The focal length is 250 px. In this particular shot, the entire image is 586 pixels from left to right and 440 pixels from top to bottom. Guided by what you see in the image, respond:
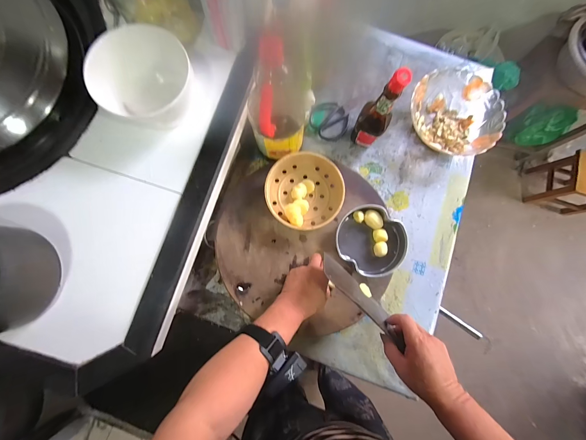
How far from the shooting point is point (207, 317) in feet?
1.85

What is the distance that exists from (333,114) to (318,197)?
0.783 feet

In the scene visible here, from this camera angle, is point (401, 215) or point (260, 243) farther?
point (401, 215)

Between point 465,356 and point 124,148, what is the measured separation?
71.82 inches

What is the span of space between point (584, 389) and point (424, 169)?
175.3cm

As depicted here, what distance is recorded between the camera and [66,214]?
42.0cm

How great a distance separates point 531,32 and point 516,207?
2.736 feet

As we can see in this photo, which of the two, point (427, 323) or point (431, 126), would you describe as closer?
point (427, 323)

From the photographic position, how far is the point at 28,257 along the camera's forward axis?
36.2 centimetres

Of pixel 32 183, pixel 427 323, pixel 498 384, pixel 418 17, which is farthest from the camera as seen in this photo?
pixel 498 384

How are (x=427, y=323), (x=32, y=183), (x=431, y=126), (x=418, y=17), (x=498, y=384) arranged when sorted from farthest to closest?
(x=498, y=384) → (x=418, y=17) → (x=431, y=126) → (x=427, y=323) → (x=32, y=183)

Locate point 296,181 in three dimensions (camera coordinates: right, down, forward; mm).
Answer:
(8, -84, 556)

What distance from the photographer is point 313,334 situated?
0.51 metres

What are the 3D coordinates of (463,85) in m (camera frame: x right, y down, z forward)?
(0.428, -0.335, 0.632)

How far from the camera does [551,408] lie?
51.21 inches

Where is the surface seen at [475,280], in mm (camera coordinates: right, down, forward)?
(1008, 334, 1387)

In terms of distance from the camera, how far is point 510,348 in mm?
1337

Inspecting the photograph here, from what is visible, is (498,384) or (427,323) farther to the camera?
(498,384)

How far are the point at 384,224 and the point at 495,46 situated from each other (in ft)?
3.82

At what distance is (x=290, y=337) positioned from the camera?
388mm

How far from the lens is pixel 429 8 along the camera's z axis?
107.8cm

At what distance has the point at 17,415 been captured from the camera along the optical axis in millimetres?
983

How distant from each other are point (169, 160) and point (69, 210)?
180 millimetres
